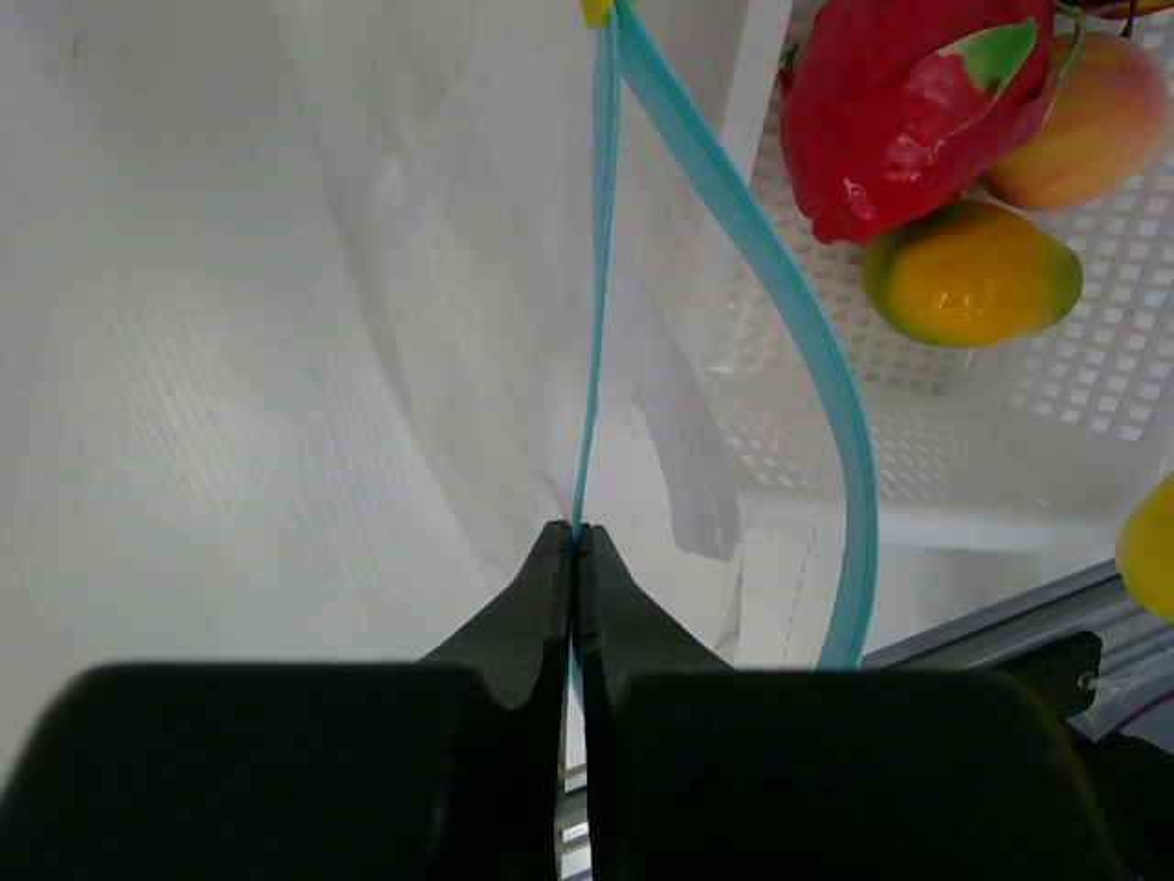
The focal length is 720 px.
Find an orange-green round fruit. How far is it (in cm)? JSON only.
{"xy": [967, 276], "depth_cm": 30.5}
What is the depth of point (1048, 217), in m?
0.37
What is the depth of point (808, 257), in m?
0.35
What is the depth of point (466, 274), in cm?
30.8
